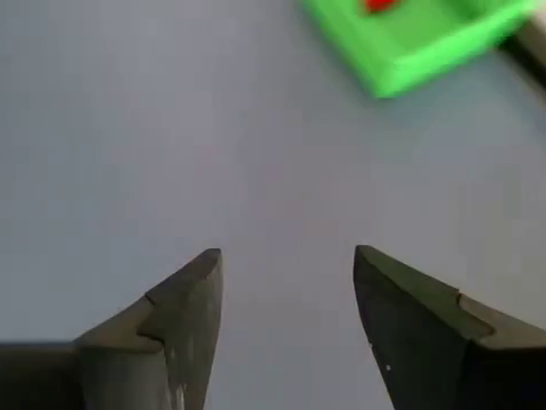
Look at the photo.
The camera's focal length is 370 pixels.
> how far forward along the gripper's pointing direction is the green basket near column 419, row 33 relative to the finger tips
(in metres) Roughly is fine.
0.22
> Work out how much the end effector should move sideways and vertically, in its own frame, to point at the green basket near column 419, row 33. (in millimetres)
122 right / 80 up
